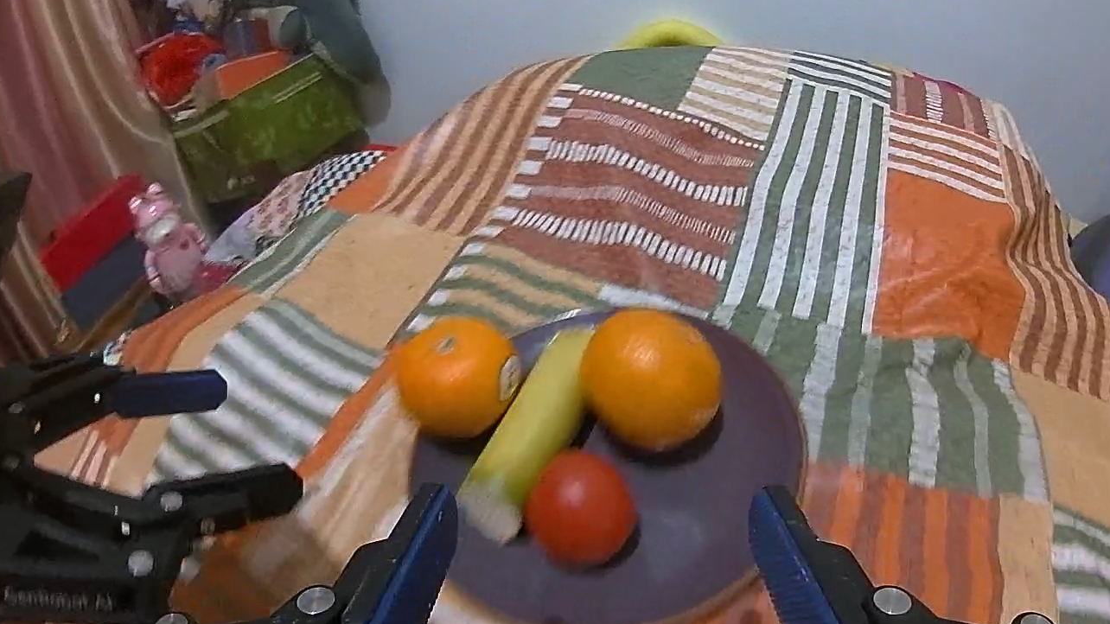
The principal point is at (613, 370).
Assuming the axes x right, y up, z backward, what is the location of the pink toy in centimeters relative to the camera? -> (-75.8, 20.9, -70.7)
